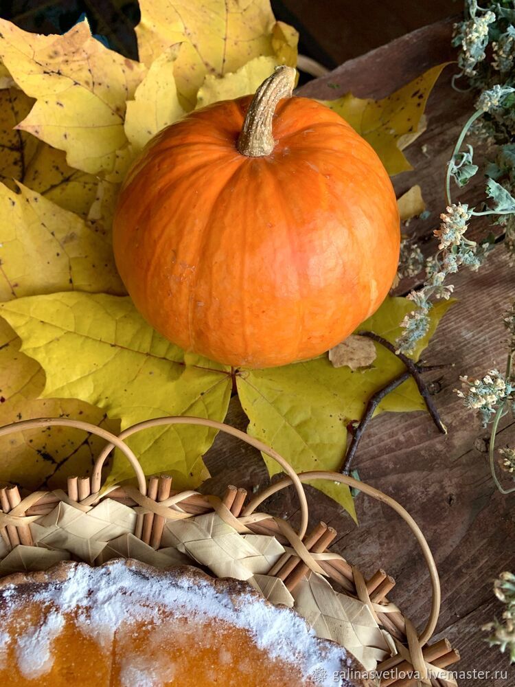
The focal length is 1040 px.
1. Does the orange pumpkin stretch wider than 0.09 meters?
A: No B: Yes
B: Yes
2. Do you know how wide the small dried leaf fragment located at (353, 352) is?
0.022 meters
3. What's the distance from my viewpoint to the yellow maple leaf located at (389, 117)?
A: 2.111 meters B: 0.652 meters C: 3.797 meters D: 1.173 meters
B: 0.652 meters
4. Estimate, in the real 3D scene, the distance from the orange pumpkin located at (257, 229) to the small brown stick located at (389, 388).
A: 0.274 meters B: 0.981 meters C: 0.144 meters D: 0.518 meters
C: 0.144 meters
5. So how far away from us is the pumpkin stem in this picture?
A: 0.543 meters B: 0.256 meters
A: 0.543 meters
